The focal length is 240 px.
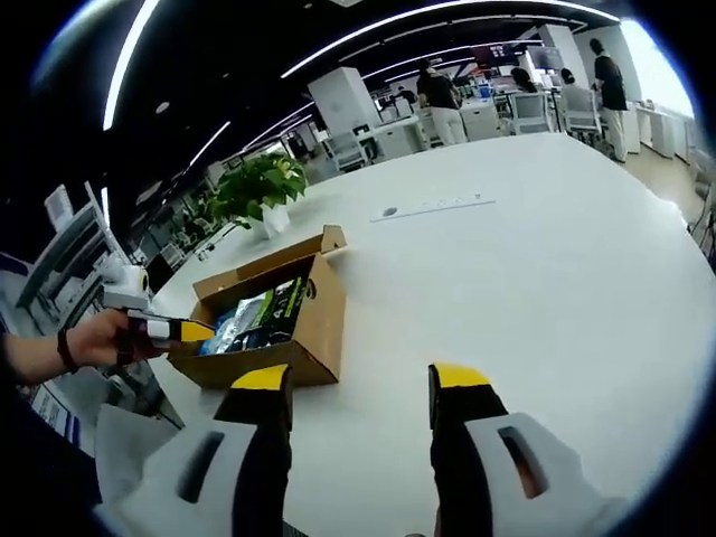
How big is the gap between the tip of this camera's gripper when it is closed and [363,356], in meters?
0.151

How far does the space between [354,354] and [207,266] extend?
3.246 feet

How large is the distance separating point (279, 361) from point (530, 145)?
3.018 feet

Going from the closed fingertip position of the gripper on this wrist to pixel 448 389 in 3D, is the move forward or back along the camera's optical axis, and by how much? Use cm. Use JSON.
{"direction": "back", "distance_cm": 4.7}

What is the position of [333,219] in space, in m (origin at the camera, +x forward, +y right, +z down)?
(0.675, -0.073, -0.130)

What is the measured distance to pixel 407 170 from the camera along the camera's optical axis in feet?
2.560

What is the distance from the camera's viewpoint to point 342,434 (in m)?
0.194

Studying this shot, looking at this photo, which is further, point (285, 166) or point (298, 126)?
point (298, 126)

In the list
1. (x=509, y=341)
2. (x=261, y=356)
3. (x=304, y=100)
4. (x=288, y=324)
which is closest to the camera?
(x=509, y=341)

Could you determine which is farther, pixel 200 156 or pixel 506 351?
pixel 200 156

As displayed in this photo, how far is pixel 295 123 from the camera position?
5298mm

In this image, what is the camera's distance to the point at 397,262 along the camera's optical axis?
390 mm

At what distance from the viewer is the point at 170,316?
70.2cm

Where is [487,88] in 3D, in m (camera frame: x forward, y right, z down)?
(3.342, 2.671, -3.664)

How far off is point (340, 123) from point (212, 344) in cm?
569.9

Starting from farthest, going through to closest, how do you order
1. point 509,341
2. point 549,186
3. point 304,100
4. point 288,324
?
1. point 304,100
2. point 549,186
3. point 288,324
4. point 509,341

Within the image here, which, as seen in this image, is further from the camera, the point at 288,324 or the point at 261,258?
the point at 261,258

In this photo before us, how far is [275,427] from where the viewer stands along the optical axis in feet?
0.198

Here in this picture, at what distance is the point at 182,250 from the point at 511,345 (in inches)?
245.15

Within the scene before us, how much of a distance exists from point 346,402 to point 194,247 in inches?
238.01

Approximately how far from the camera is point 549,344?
170 millimetres

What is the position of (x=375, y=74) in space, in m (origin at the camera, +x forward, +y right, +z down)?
(4.718, 0.430, -5.015)

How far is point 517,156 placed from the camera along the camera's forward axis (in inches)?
21.55

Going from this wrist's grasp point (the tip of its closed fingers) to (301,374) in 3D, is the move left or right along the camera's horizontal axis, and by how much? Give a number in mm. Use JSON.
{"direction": "left", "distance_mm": 77}

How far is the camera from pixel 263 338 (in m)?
0.251

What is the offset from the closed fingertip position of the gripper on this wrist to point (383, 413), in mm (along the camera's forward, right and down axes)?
(72, 13, 92)

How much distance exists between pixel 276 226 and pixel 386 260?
0.528 meters
